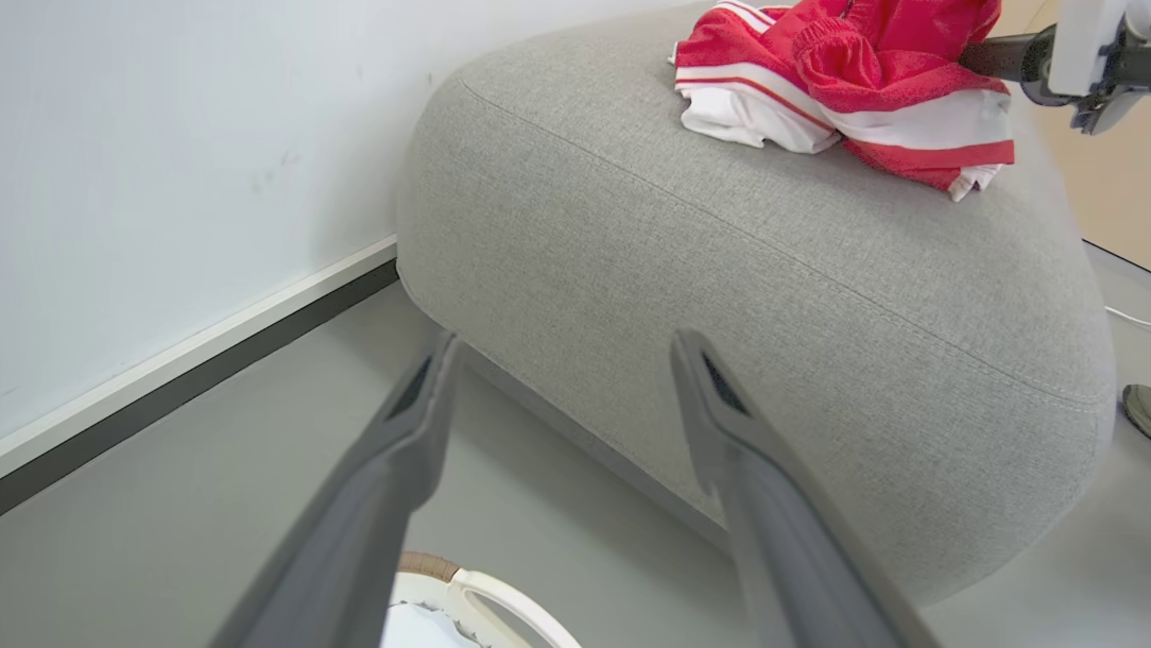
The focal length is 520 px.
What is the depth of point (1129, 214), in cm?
114.7
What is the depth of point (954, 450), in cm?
29.6
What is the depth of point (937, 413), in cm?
29.6
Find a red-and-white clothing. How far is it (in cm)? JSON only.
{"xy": [852, 60], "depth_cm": 32.6}
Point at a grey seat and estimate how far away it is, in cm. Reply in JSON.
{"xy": [777, 252], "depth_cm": 32.7}
